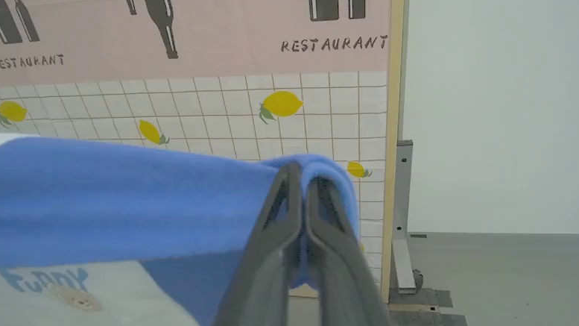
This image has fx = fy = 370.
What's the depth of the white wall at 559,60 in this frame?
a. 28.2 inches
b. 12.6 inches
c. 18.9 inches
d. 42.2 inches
a
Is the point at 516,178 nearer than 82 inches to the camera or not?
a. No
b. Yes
b
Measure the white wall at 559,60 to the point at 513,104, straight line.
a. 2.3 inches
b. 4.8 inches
b
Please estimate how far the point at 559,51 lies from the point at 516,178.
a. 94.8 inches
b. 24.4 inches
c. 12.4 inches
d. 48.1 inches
c
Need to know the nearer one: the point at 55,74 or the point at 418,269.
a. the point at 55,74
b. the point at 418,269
a
